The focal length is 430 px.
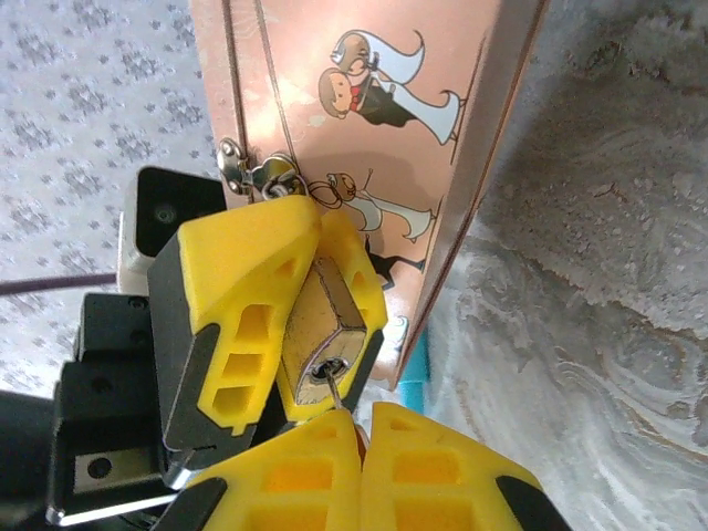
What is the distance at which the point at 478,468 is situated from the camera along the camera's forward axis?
0.213ft

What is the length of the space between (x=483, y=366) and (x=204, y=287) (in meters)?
0.25

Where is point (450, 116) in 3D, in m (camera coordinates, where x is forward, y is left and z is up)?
(0.099, -0.022, 0.034)

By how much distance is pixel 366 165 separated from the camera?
12.0 cm

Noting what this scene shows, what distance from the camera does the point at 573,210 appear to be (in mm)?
224

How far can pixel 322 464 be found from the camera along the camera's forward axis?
0.07 metres

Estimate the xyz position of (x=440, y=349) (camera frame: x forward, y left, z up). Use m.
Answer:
(0.378, -0.075, -0.073)

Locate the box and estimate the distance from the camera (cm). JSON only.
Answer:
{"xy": [299, 122], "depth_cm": 12.1}

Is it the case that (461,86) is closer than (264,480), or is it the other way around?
(264,480)

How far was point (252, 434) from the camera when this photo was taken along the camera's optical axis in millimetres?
123

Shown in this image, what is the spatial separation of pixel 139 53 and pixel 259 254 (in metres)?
0.65

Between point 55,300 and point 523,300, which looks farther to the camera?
point 55,300

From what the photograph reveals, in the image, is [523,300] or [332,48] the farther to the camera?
[523,300]

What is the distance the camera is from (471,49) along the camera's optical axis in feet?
0.29

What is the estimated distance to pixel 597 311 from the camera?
20.3cm

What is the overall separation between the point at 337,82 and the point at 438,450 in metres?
0.09

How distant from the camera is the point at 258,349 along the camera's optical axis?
0.362 feet

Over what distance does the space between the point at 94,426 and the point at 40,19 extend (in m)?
0.69
